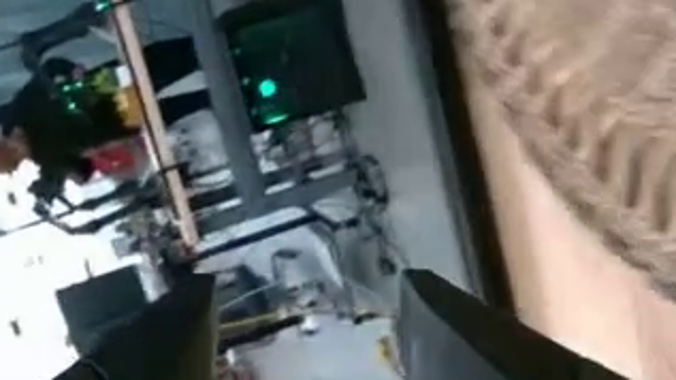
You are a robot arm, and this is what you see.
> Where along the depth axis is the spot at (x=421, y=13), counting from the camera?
378 mm
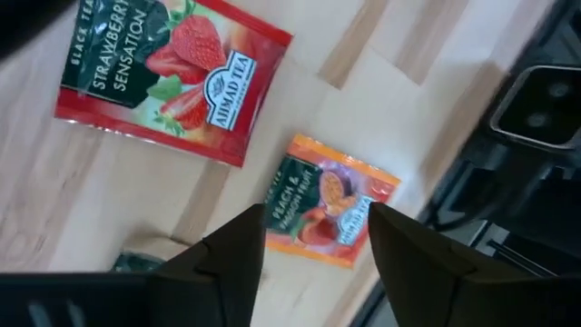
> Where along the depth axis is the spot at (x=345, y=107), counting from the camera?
153 mm
